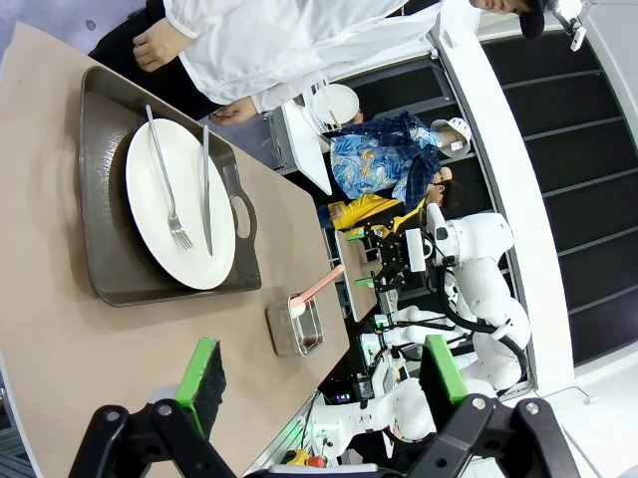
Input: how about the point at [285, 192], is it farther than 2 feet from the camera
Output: yes
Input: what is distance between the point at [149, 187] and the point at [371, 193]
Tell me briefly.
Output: 6.1 feet
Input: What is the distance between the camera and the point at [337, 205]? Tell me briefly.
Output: 7.2 feet from the camera.
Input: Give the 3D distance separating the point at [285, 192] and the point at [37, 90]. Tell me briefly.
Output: Just about 2.6 feet.
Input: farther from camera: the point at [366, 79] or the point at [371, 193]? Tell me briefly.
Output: My answer is the point at [366, 79].
